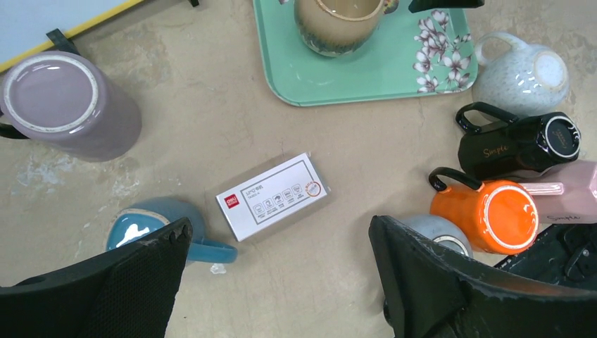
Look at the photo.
Q1. Based on the image, should the gripper go right or left to steer clear of the speckled white mug near (523, 84)?
A1. left

Q2. Someone wants to drag the green flowered tray near (415, 61) to the speckled white mug near (523, 84). Do they drag it right or left in the picture?
A2. right

Q3. State whether the white box near (266, 198) lies to the right or left of the green flowered tray near (415, 61) as seen in the image.
A3. left

